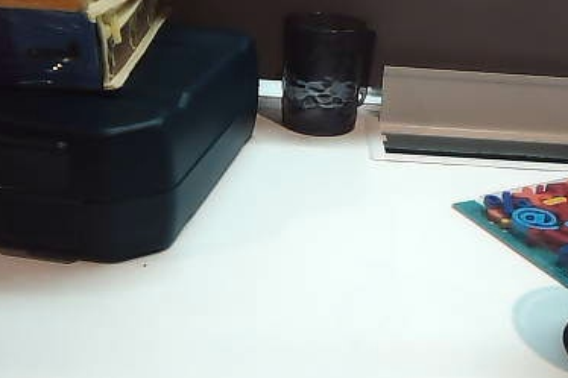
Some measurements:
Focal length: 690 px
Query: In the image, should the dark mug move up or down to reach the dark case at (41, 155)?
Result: down
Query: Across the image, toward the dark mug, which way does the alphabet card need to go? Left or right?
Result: left
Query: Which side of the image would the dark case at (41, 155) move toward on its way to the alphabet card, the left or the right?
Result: right
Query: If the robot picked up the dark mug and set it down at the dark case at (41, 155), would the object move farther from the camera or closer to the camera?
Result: closer
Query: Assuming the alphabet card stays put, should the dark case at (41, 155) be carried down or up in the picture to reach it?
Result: down
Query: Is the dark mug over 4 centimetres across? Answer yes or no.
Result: yes
